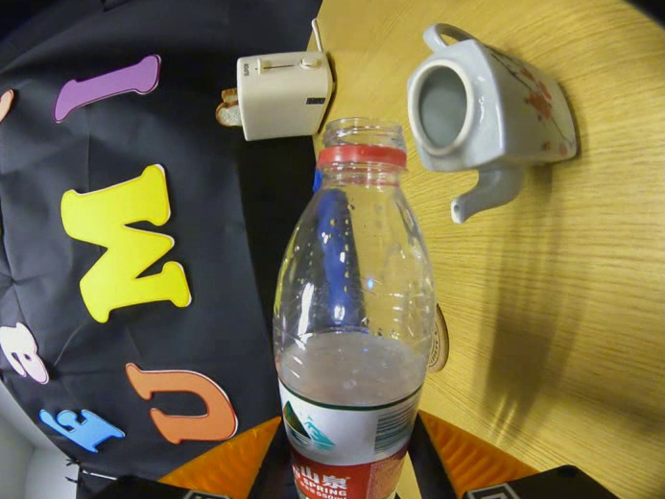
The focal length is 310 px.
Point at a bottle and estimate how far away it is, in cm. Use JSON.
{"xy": [353, 324], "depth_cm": 9.3}
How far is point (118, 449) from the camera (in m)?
0.62
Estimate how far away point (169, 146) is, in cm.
57.6
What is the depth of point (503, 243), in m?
0.17
